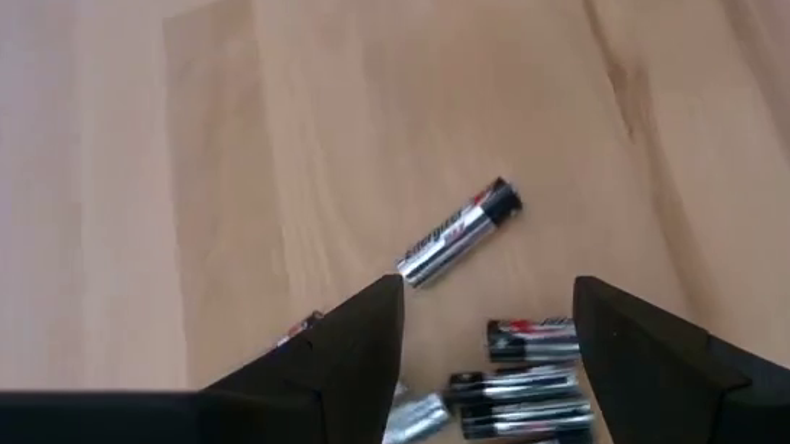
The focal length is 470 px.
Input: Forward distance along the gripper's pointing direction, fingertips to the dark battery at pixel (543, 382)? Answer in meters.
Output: Around 0.03 m.
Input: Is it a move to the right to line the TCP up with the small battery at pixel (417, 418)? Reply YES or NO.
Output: NO.
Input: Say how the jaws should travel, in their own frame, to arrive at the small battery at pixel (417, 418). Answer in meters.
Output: 0.02 m left / 0.06 m down / 0.02 m forward.
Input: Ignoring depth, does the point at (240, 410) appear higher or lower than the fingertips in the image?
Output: Lower.
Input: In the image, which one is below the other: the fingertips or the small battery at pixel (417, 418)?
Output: The small battery at pixel (417, 418).
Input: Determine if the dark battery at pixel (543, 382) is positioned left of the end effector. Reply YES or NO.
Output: NO.
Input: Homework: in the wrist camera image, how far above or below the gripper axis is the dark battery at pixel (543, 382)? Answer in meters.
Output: 0.05 m down.
